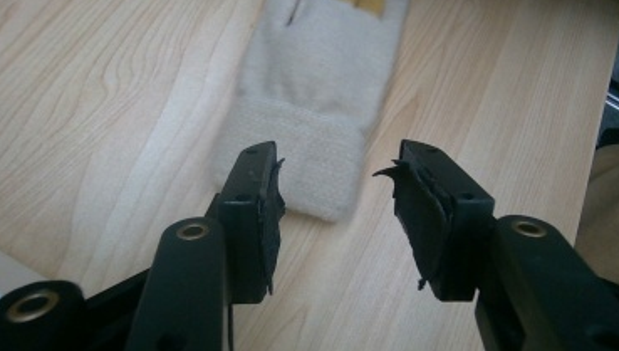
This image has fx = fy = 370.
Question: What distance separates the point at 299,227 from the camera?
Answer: Somewhere near 0.191 m.

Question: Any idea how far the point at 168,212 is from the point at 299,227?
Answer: 0.067 m or so.

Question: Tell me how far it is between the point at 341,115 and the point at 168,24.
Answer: I'd say 0.120 m.

